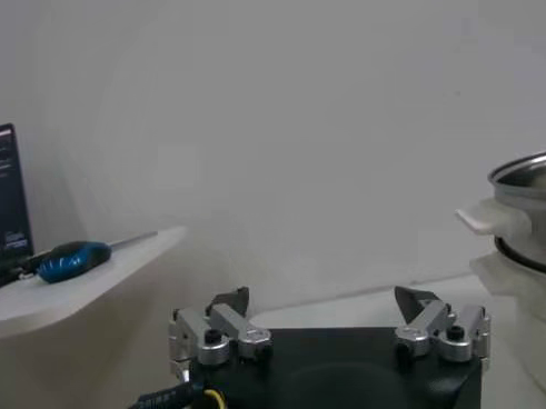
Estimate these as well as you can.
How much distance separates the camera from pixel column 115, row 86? Maybe 726 millimeters.
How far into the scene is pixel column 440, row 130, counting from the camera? 624 millimeters, roughly.
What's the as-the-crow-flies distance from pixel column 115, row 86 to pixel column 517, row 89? Roughly 727 millimeters.
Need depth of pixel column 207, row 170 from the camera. Depth: 718 millimeters.
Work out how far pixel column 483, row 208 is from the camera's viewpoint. Roughly 346 millimeters from the viewpoint.
